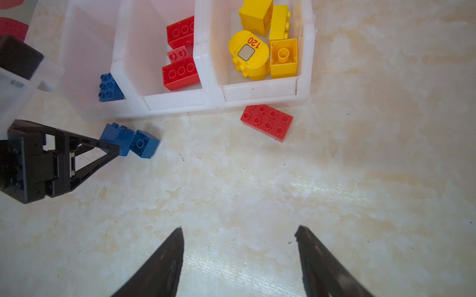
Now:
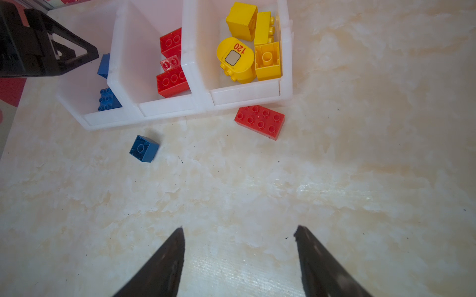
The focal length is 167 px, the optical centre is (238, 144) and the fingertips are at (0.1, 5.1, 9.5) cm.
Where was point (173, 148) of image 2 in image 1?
[174, 144]
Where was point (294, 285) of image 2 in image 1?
[296, 290]
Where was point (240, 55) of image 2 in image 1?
[254, 50]
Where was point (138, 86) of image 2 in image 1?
[143, 77]
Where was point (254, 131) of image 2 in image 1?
[260, 132]
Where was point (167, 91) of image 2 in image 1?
[173, 84]
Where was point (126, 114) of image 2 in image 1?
[130, 106]
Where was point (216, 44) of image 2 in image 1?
[228, 37]
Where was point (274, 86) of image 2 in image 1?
[290, 84]
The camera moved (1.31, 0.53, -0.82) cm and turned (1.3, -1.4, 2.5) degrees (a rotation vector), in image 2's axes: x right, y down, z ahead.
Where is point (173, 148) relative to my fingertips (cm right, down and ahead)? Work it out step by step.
In image 1: (174, 144)
Lens distortion: small
Corrected for the turn = (174, 144) rotated by (-1.3, 1.4, -2.5) degrees = (179, 150)
Shift in x = 179 - 173 = 6 px, too small to triangulate
Estimated depth: about 28.3 cm
Right of the camera: about -11.1 cm
Down from the camera: about 0.5 cm
Offset = (right, down, depth) - fingertips = (-11.1, 0.5, 28.3) - (0.1, 5.1, 9.5) = (-11.2, -4.6, 18.8) cm
If I closed now, would that point be between the fingertips? no
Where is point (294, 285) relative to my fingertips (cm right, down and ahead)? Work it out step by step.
In image 1: (296, 290)
Lens distortion: small
Corrected for the turn = (296, 290) rotated by (-1.3, 1.4, -2.5) degrees = (308, 295)
Shift in x = 308 - 294 = 14 px
Pixels from centre = 308 - 238 = 70 px
Depth = (focal length * move right - pixels from centre * move ahead) / shift = (167 * 1.31 - 70 * (-0.82)) / 14 = (218.77 - (-57.4)) / 14 = 276.17 / 14 = 19.7 cm
Right of the camera: about 6.7 cm
Down from the camera: about 15.6 cm
Offset = (right, down, depth) - fingertips = (6.7, 15.6, 19.7) - (0.1, 5.1, 9.5) = (6.6, 10.5, 10.2) cm
If I closed now, would that point be between the fingertips? no
